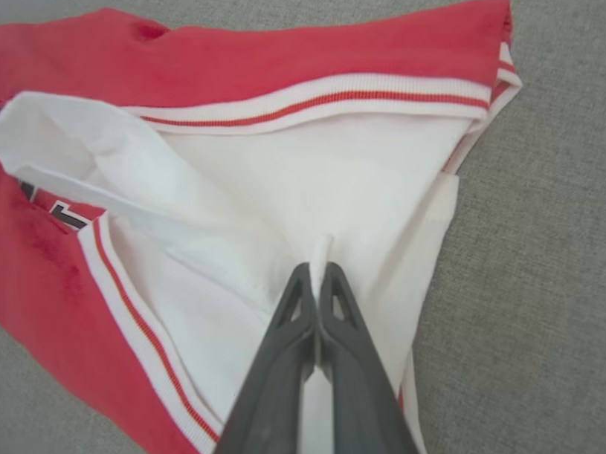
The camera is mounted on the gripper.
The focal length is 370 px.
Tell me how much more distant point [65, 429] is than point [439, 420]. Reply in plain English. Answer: Depth difference is 2.1 inches.
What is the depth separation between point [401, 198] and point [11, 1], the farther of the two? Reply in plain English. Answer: Point [11, 1] sits 7.1 inches further back.
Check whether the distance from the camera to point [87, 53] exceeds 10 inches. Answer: No.
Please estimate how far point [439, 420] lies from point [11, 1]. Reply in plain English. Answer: ~16.1 inches
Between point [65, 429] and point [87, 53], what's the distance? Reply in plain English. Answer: About 6.9 inches.
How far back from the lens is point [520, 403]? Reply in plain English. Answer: That's 4.0 inches.
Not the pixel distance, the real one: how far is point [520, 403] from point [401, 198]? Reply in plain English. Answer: My estimate is 2.8 inches.
